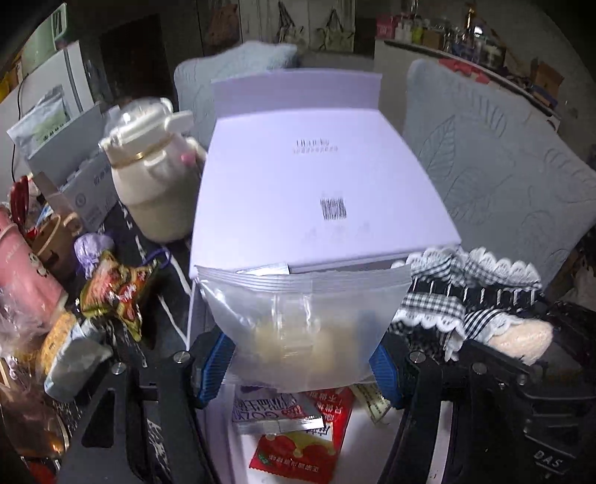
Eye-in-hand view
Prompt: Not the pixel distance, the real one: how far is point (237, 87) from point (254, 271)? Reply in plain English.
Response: The distance is about 233 millimeters.

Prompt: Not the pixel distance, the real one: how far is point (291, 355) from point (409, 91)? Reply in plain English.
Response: The distance is about 415 millimeters.

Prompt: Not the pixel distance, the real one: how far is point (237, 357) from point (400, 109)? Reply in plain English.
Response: The distance is about 420 millimeters.

